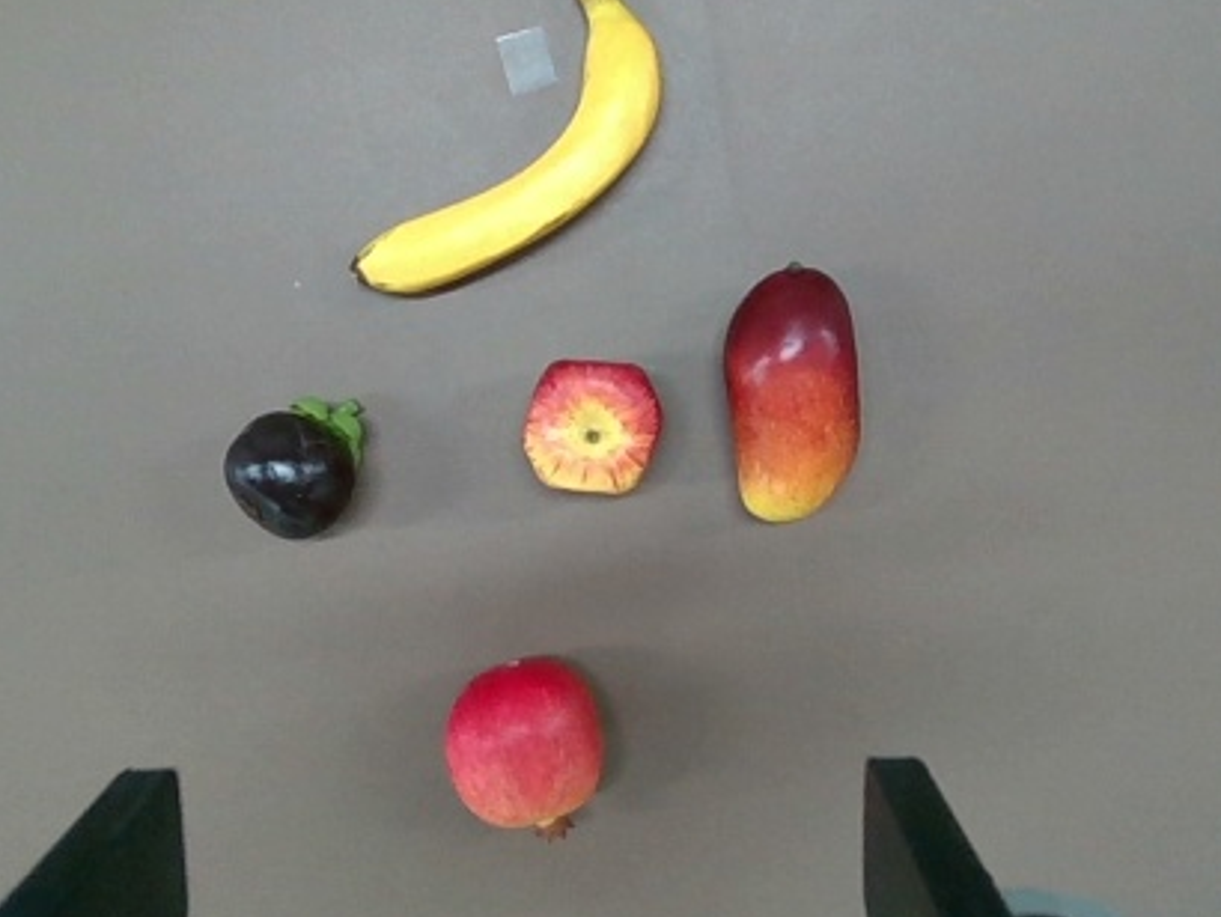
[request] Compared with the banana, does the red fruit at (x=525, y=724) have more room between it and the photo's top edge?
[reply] Yes
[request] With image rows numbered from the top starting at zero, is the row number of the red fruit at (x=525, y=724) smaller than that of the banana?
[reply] No
